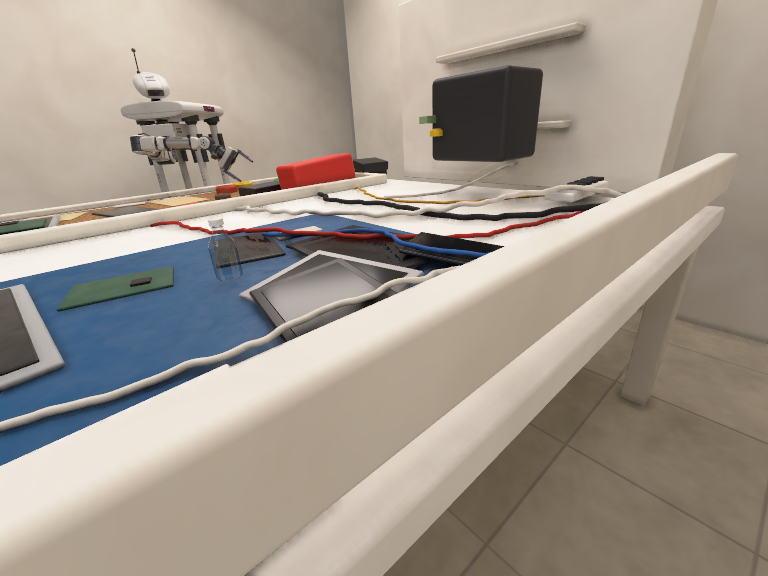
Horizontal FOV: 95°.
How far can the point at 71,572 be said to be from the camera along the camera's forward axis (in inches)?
4.94

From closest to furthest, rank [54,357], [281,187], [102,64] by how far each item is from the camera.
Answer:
[54,357] < [281,187] < [102,64]

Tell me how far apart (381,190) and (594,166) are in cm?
88.2

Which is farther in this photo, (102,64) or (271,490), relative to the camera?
(102,64)

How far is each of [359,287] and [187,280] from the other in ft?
1.279

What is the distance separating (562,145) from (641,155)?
277mm

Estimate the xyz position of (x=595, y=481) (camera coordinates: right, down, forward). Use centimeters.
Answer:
(62.5, 57.2, 103.4)

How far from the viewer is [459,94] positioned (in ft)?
3.924

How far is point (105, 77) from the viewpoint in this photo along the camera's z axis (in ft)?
7.927

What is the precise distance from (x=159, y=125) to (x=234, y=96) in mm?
1069

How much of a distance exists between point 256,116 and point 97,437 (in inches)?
138.55

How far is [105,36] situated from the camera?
2362 millimetres

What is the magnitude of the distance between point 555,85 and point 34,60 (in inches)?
119.39

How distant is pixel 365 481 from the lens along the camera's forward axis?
0.288 metres

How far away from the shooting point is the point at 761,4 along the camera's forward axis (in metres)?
1.304

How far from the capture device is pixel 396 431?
0.235 m

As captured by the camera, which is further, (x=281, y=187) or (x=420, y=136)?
(x=420, y=136)

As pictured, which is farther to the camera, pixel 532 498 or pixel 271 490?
pixel 532 498

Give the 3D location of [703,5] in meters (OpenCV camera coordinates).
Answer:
(0.919, -0.812, 1.006)

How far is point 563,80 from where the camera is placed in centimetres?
131.6

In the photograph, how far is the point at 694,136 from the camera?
5.087 ft

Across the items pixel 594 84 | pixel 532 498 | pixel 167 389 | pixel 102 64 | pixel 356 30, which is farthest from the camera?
pixel 356 30

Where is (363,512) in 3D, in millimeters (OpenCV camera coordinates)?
(-15, 170, 264)
